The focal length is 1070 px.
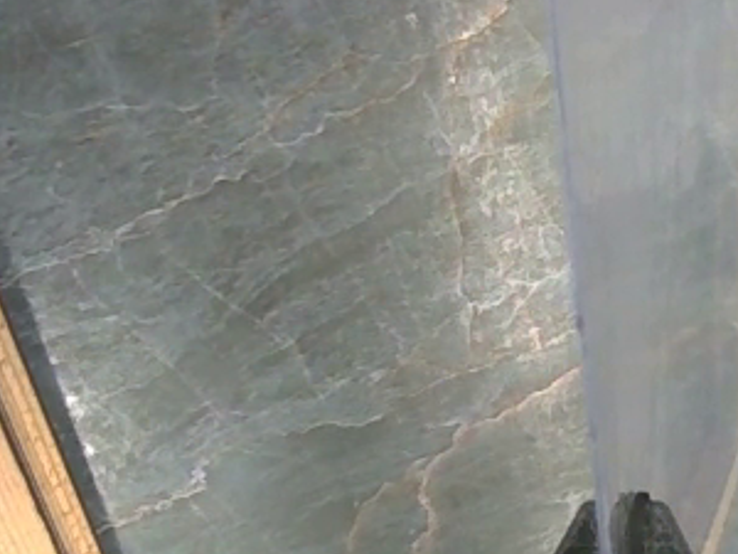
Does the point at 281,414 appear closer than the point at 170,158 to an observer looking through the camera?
No

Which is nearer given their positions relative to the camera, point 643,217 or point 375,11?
point 375,11

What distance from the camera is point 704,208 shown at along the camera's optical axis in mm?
255

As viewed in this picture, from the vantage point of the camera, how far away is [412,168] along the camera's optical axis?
0.768 ft

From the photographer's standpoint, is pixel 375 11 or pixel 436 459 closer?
pixel 375 11

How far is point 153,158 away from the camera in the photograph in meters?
0.220

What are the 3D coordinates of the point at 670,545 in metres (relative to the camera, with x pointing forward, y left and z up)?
(0.115, -0.033, -0.030)

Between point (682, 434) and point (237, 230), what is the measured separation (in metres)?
0.127

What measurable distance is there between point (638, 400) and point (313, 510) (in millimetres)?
85

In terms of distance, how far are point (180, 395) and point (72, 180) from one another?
0.047m

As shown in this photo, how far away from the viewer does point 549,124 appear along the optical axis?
0.239 metres

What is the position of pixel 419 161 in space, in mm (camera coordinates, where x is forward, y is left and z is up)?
(234, -11, 24)

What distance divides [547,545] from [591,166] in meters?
0.099

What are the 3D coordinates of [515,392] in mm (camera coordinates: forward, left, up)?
(256, -35, -28)

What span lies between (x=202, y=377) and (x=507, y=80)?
0.089 m

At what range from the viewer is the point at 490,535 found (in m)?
0.266

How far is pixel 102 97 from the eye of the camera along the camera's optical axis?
8.47 inches

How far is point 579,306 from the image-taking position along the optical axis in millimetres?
255

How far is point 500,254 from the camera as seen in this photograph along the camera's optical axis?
0.803ft

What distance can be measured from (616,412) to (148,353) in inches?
4.42

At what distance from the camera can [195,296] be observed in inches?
9.05
